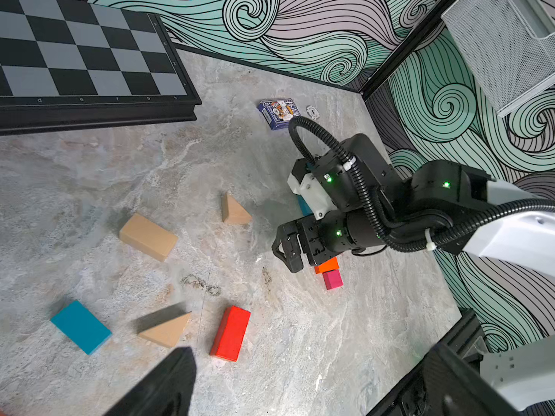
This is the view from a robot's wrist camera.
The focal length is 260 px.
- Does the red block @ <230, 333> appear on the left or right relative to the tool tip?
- left
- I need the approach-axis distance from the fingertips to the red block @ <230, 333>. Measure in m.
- approx. 0.166 m
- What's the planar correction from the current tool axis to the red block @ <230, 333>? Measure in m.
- 0.100 m left, 0.192 m down
